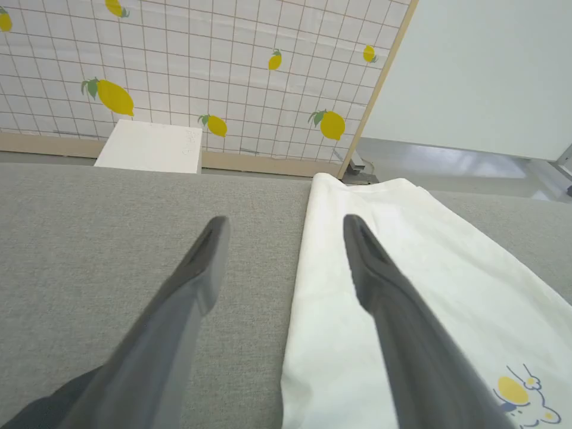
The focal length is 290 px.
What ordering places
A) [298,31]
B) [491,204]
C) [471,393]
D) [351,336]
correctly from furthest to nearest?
[298,31] → [491,204] → [351,336] → [471,393]

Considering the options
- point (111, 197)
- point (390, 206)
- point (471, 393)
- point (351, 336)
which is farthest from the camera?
point (390, 206)

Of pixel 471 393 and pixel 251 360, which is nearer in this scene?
pixel 471 393

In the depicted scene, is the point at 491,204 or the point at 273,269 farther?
the point at 491,204

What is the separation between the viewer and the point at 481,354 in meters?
0.257

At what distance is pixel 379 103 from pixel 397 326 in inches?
42.92

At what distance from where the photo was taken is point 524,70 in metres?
1.024

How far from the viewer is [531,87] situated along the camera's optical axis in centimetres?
107.9

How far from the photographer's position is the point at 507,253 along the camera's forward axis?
0.358 m

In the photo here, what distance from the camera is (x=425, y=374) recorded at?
0.228 ft

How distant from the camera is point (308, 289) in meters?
0.263

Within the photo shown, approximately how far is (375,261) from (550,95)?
149.9 centimetres

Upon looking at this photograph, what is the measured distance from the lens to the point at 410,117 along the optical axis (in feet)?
3.622

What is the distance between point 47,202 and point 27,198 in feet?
0.076

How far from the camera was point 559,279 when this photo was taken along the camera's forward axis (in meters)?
0.357

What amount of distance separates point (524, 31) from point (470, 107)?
27.5 cm

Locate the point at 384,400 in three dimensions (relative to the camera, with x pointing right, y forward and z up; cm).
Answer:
(7.0, 21.3, -13.3)

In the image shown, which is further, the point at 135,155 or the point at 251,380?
the point at 135,155

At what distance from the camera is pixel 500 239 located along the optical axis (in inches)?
15.37

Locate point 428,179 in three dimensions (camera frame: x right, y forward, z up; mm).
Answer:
(564, 1178, 142)

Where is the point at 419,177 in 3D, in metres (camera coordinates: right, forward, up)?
(0.522, 1.163, 0.145)

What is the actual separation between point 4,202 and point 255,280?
0.862ft

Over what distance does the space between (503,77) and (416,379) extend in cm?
133.1
